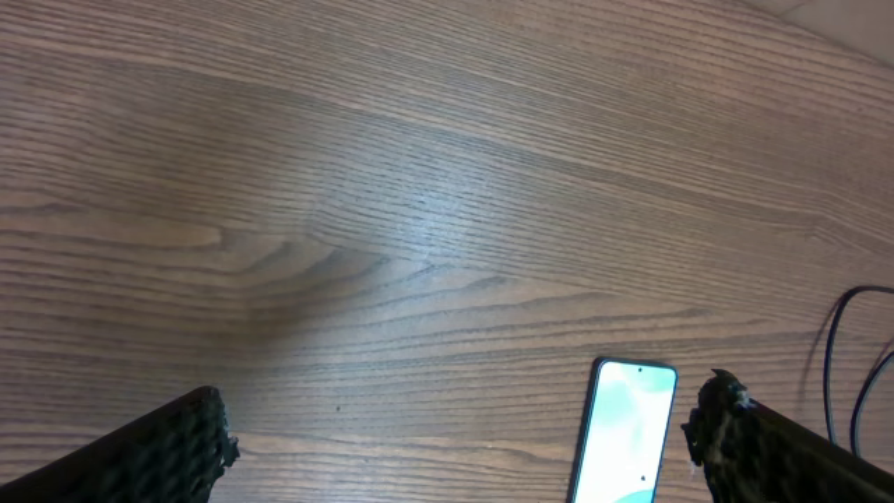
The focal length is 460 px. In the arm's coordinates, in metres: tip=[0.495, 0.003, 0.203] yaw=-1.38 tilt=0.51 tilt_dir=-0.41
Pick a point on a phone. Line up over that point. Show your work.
Phone: pixel (632, 390)
Going straight down, the gripper lands at: (348, 291)
Offset right in the image: about 0.216 m
Offset up in the image: about -0.083 m
Image right, in the arm's axes = (cos(yaw), sin(yaw)) = (cos(-1.38), sin(-1.38)) = (0.190, -0.982)
Image up, in the arm's axes = (-sin(yaw), cos(yaw)) = (0.982, 0.190)
Move = offset right * image right + offset up * image up = 0.216 * (0.190, -0.982) + (-0.083) * (0.982, 0.190) = (-0.040, -0.228) m
Goal = tip + move = (0.495, 0.003) + (-0.040, -0.228) = (0.455, -0.225) m
Distance to move = sqrt((-0.040)^2 + (-0.228)^2) = 0.231 m
Lined up to begin with (within 0.02 m)? 0.231 >= 0.02, so no
